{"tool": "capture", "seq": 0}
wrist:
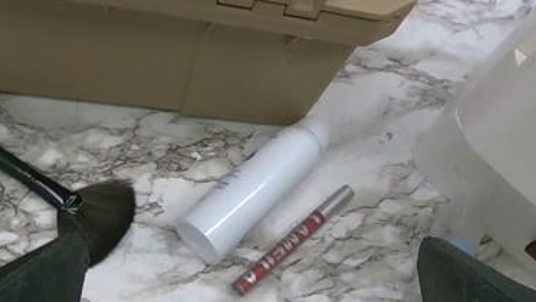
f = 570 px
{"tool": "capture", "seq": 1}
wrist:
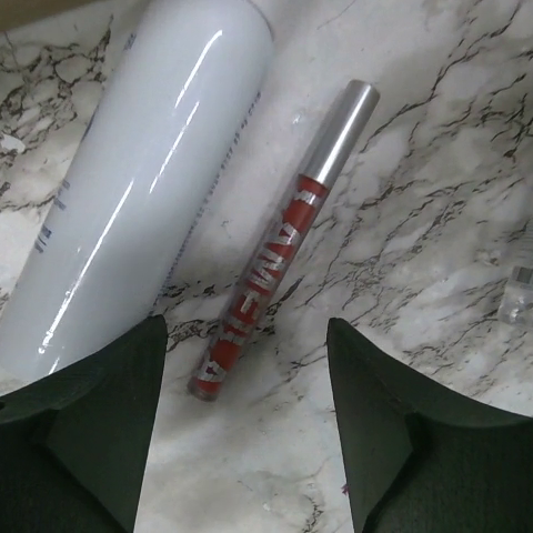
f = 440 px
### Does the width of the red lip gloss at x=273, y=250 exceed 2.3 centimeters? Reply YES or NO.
NO.

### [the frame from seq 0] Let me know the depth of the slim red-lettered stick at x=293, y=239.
44.3 centimeters from the camera.

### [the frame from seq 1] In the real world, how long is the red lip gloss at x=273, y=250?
Roughly 13.5 centimeters at its longest.

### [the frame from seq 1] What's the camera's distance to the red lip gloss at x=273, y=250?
I'd say 16.1 centimeters.

